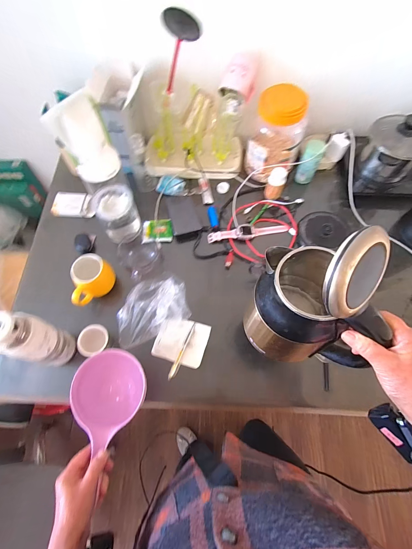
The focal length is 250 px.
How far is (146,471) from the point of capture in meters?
1.02

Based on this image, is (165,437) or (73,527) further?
(165,437)

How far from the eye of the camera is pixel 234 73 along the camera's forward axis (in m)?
0.70

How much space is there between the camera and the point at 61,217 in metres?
0.77

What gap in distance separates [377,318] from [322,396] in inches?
13.40

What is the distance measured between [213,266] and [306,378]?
363 millimetres

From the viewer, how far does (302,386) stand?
0.59m

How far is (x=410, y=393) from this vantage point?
29.3 cm

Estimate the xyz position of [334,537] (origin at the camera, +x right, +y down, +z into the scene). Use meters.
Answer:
(0.100, 0.206, 0.184)

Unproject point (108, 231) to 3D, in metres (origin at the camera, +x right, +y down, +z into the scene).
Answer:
(-0.278, -0.117, 0.719)

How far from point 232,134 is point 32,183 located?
0.87 m

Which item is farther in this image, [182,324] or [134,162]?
[134,162]

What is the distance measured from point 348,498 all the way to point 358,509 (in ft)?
0.17

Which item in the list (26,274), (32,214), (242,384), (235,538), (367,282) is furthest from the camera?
(32,214)

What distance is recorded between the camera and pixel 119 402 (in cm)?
48.4

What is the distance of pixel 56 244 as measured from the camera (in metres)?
0.77

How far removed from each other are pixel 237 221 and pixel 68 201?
52.4 centimetres

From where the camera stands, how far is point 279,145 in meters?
0.81

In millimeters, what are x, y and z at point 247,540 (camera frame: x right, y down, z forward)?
(34, 223, 193)

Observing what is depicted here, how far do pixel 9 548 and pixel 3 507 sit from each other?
116mm

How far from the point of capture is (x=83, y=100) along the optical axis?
574 mm

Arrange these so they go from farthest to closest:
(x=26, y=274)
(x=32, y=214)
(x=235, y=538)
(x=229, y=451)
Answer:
(x=32, y=214) > (x=26, y=274) > (x=229, y=451) > (x=235, y=538)

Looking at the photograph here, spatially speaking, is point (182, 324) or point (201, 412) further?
point (201, 412)
